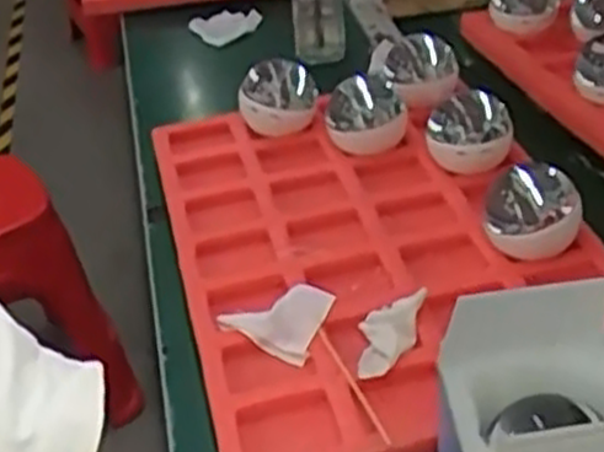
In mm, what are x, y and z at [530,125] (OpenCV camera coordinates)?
(240, -105, 1009)

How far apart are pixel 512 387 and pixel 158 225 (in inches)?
17.39

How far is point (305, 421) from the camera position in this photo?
2.138 ft

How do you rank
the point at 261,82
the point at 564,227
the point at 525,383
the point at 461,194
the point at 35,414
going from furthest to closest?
the point at 261,82 > the point at 461,194 > the point at 564,227 > the point at 525,383 > the point at 35,414

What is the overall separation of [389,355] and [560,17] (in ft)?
1.786

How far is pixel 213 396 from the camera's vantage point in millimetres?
677

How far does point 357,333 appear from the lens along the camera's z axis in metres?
0.719

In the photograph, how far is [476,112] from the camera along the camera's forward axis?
858mm

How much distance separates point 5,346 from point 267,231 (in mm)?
554

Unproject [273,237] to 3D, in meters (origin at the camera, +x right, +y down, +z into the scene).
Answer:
(-0.024, 0.010, 0.828)

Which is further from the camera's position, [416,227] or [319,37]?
[319,37]

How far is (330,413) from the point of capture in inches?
25.90

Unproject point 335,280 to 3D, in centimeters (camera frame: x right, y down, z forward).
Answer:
(2.7, 4.5, 79.6)

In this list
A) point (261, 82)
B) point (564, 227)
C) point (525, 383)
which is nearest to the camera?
point (525, 383)

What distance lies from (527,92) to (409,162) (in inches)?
7.32

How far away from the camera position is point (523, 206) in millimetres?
753

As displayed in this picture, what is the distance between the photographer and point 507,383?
54.8 centimetres

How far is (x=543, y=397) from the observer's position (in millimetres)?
537

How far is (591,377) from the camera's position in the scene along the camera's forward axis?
537 mm

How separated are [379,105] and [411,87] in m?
0.117

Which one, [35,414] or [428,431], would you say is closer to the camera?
[35,414]

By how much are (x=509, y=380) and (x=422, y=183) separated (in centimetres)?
36.8

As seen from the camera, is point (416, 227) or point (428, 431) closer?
point (428, 431)
